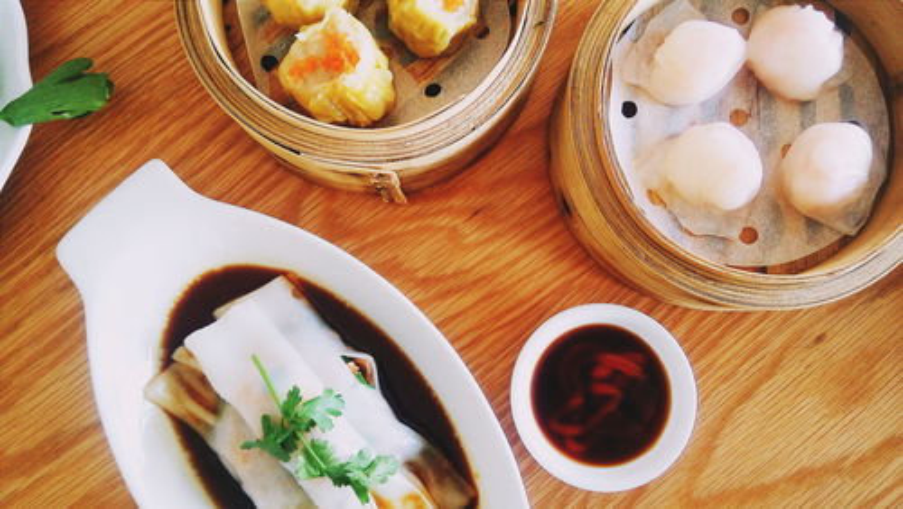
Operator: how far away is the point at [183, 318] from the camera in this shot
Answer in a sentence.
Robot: The depth is 57.7 centimeters.
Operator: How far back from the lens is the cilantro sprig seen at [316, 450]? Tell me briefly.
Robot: About 53.5 centimeters from the camera.
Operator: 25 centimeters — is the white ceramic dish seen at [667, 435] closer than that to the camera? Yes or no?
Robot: no
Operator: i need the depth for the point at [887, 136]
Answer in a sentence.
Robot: That's 58.4 centimeters.
